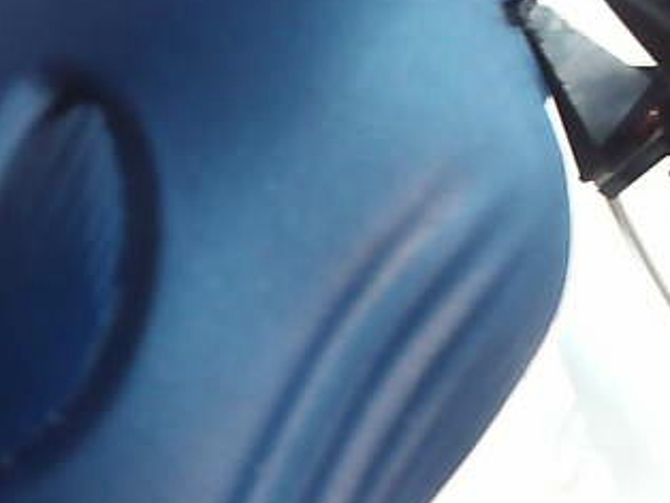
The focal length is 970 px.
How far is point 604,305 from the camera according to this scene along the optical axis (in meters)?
0.52

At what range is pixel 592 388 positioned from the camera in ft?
1.61

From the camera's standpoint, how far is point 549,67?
45.1cm

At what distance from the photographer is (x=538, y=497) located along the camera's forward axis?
432mm

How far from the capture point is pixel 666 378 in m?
0.55

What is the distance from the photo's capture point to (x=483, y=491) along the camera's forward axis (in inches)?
16.01

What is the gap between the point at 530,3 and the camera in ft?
1.46

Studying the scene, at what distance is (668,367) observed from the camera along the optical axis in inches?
21.89
